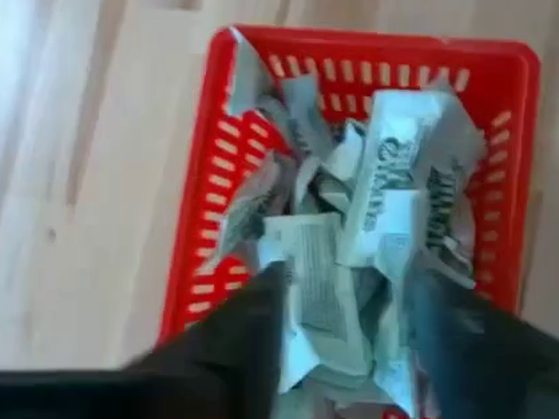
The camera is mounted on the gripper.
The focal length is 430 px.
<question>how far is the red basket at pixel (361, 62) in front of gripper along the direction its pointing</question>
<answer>6.7 centimetres</answer>
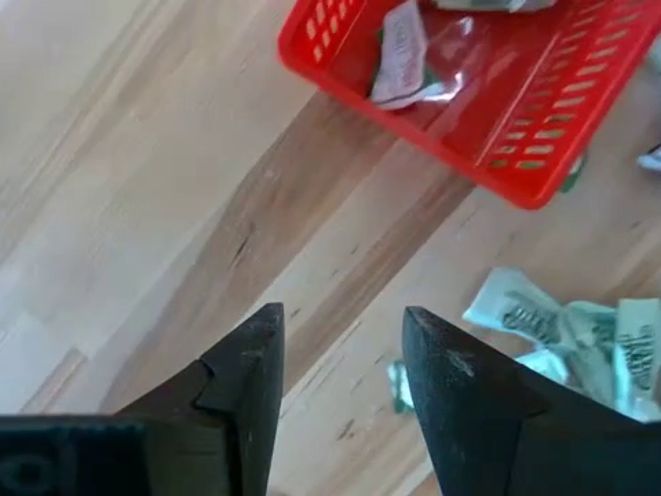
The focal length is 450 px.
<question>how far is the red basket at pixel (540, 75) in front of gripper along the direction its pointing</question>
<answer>12.8 centimetres</answer>
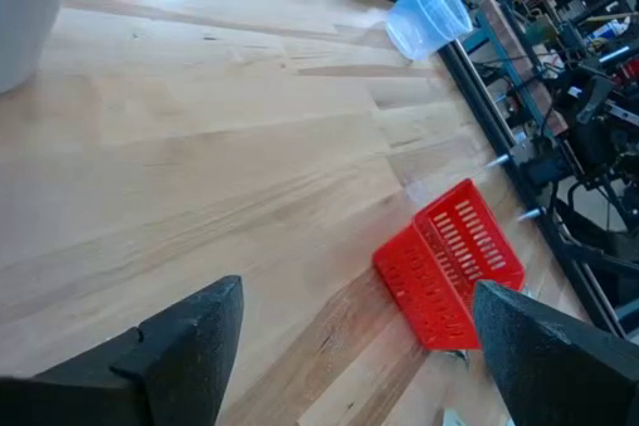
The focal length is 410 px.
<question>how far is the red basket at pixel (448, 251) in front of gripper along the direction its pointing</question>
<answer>28.9 centimetres</answer>
